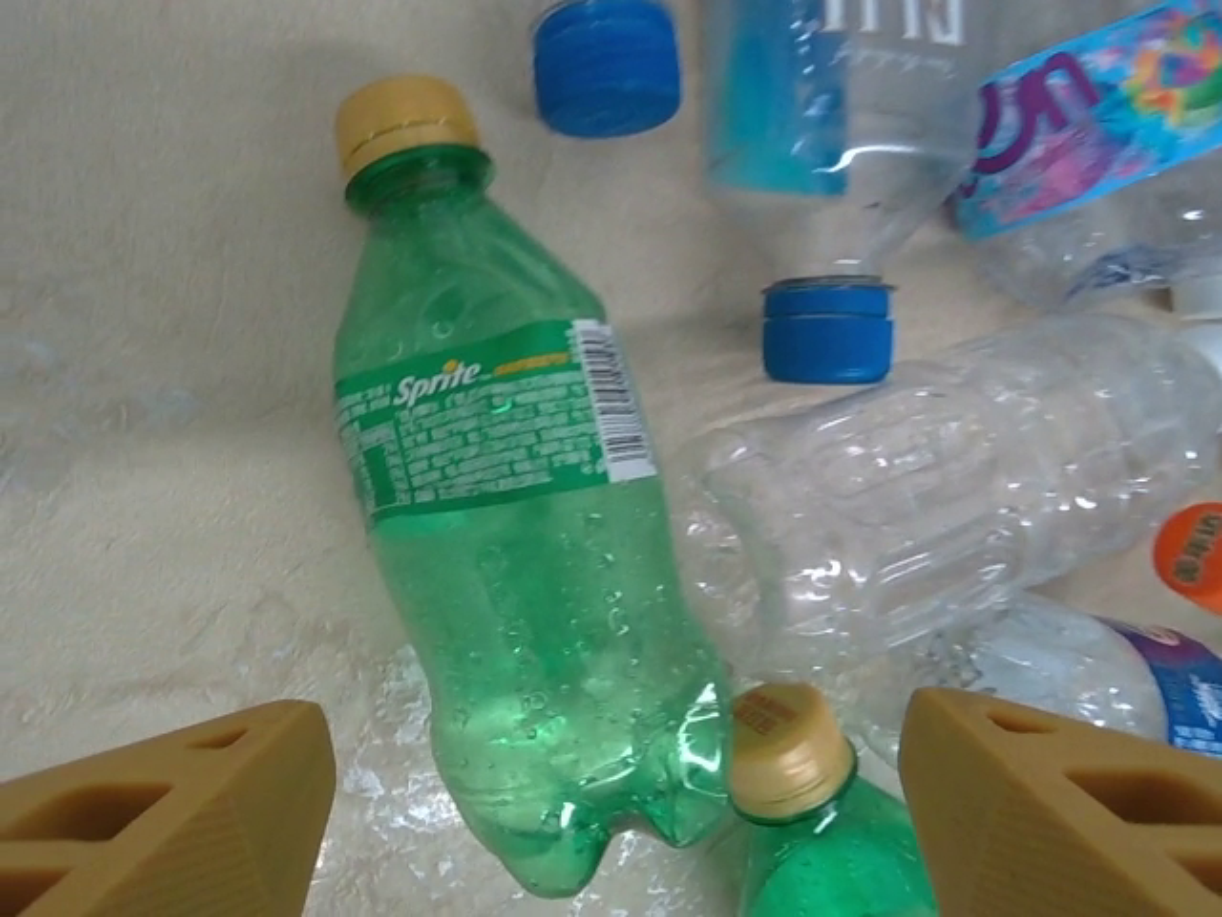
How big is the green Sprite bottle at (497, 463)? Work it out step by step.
Actual span ≈ 15.2 cm
Edges: (375, 82), (616, 830)
Span in the image = √((616 - 375)² + (830 - 82)²) = 786 px
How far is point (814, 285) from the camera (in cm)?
17.2
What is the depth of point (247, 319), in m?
0.170
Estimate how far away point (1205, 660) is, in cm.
19.4
